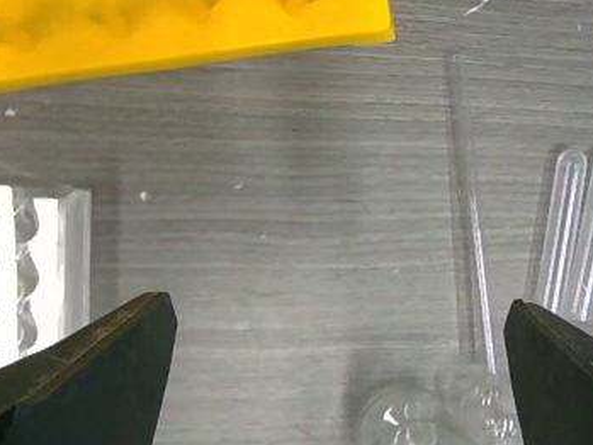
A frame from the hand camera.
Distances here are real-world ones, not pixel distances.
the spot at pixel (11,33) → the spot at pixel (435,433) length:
0.215 m
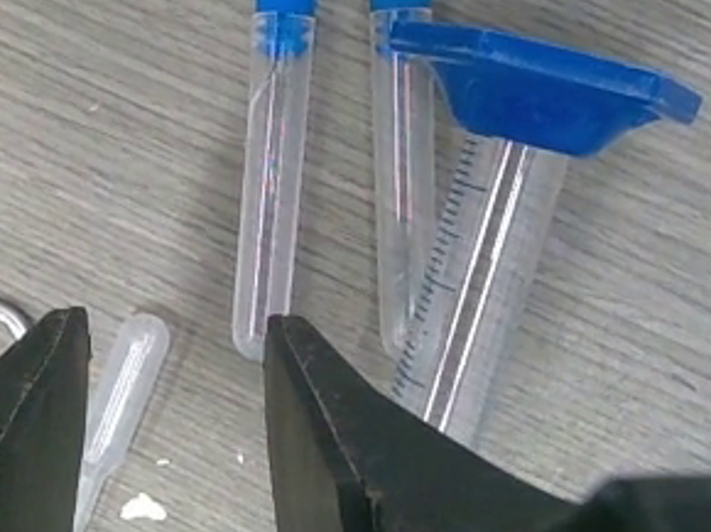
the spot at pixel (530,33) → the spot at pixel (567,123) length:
0.045 m
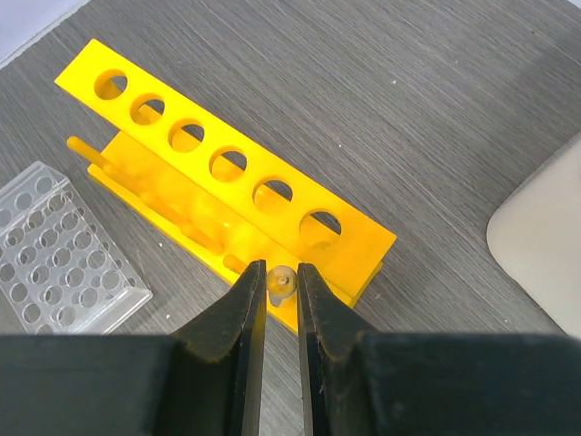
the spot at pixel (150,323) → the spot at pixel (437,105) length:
0.281 m
